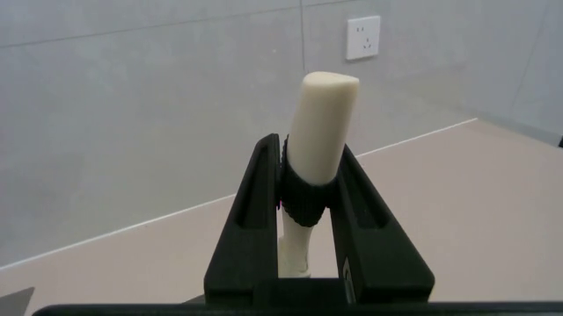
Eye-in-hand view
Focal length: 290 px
1. Depth of pixel x=230, y=34 from the viewer? [inches]
21.3 inches.
2. Between pixel x=107, y=214 and pixel x=163, y=170, what's the distance? [inches]
5.8 inches.
3. So how far away from us is pixel x=84, y=89 in this picture? [inches]
19.5 inches.
4. What's the camera depth reading for pixel x=60, y=194? [inches]
21.8 inches.
5. the depth at pixel x=163, y=170? [inches]
24.5 inches.
